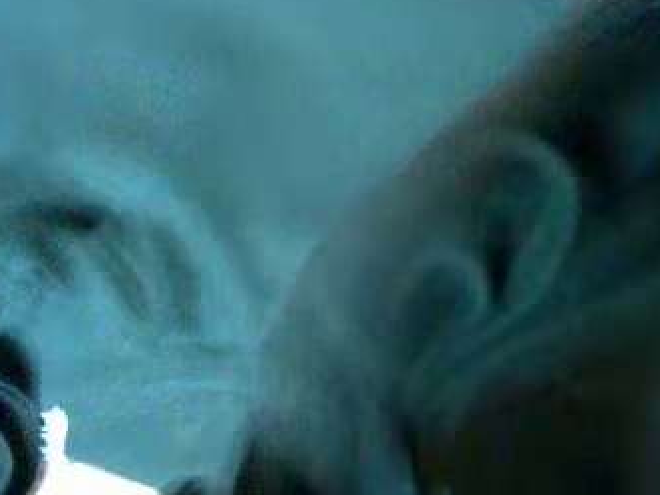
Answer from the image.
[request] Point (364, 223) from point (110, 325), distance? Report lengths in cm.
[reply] Somewhere around 9.4 cm.
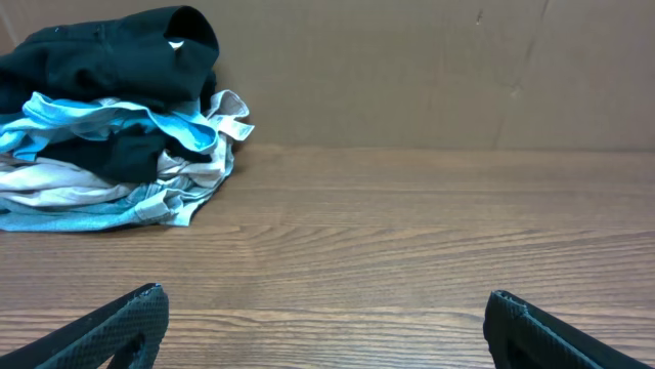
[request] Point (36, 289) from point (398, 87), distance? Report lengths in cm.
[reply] Somewhere around 53.7 cm.
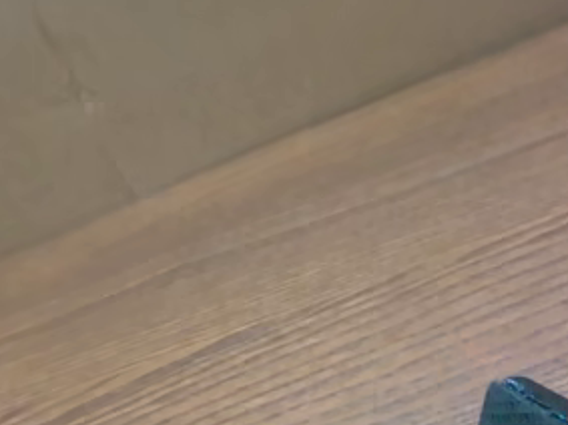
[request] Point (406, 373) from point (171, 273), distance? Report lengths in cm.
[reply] Somewhere around 21.8 cm.
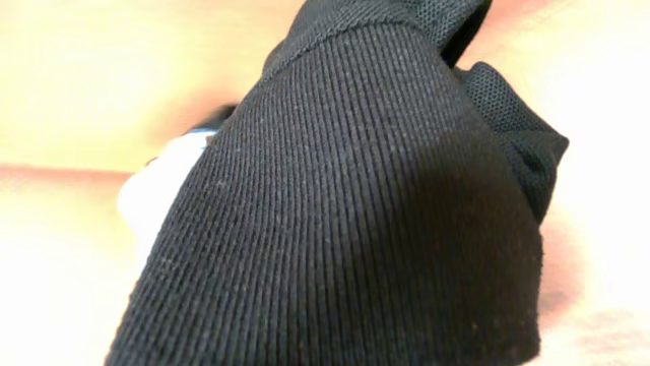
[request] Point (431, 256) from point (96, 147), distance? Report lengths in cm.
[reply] Somewhere around 52.9 cm.
